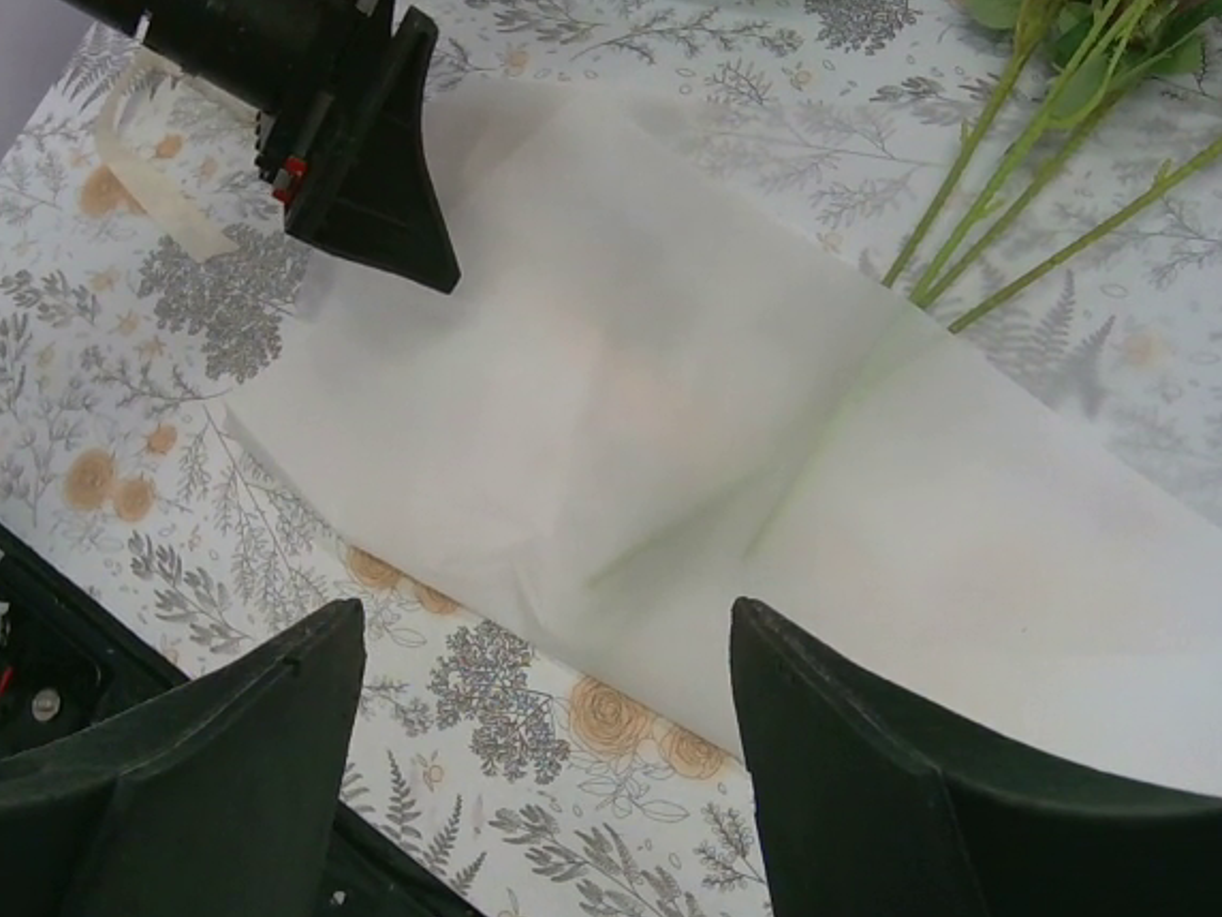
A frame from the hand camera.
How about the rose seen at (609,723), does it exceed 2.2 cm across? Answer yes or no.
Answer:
yes
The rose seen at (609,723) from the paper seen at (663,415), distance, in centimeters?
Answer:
14.9 cm or so.
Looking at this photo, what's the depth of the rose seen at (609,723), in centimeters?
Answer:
It's roughly 38.1 cm from the lens.
